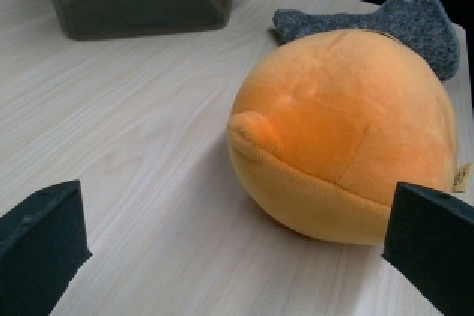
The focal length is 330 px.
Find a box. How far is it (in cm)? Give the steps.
Pixel: (143, 9)
Edges: (57, 15), (229, 15)
Size in pixels = 229 - 57 = 172 px
Physical size ≈ 19.1 cm
Distance from the camera = focal length × physical size / size in pixels = 330 × 19.1 / 172 = 36.6 cm
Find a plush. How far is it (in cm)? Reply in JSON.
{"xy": [346, 133], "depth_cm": 14.3}
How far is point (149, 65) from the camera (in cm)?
33.4
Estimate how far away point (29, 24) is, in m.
0.377
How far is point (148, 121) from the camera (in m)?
0.275
